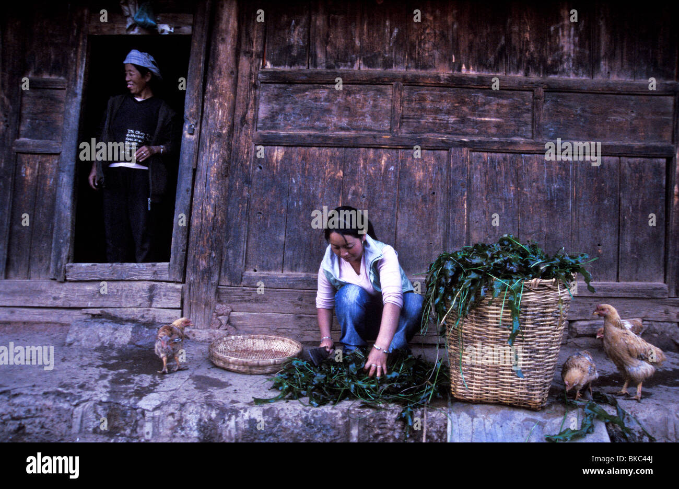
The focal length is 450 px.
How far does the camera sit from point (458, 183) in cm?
398

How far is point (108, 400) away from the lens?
2.73 metres

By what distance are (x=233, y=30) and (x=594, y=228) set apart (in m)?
3.71

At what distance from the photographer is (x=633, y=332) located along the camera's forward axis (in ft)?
9.62

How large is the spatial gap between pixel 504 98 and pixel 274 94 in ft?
6.85

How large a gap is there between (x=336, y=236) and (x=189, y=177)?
1.80 m

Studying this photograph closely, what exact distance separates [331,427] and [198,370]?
115 centimetres

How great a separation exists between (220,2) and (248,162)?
149 cm

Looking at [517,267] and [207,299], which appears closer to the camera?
[517,267]

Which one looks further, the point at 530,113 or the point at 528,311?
the point at 530,113

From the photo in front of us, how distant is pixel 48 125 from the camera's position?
4273 mm

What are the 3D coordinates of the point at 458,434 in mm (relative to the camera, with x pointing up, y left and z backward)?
(-1098, -691, -2598)

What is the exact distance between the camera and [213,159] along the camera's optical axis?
4027mm

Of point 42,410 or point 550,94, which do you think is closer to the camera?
point 42,410

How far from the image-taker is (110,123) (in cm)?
432

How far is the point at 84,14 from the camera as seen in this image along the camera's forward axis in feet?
13.9

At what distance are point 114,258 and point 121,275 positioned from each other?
1.32 ft

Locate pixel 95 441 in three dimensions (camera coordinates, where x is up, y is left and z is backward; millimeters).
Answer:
(-1198, 1485, -2729)

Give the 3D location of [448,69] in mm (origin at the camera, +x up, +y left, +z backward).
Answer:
(1585, -994, -4074)

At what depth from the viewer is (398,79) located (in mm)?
4047
